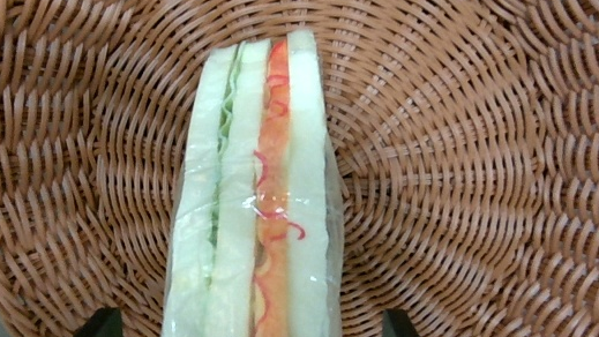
Which way and how far, horizontally and vertically, to line the fingers up with the basket at (471, 121)?
Answer: Right 0.093m, then up 0.069m.
Give the along-axis distance from the fingertip plane to the basket at (471, 121).
Answer: 0.047m.
How far is it from the fingertips to the sandwich at (252, 271)?
Answer: 0.039m.
